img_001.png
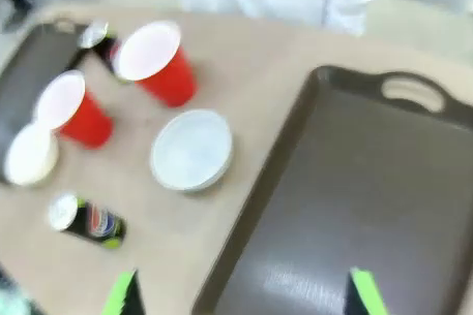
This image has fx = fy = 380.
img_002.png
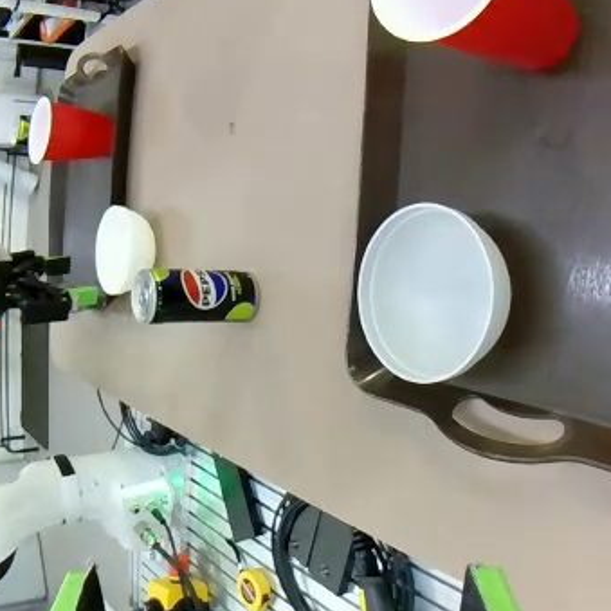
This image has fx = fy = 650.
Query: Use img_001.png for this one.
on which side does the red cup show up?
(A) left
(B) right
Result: (A) left
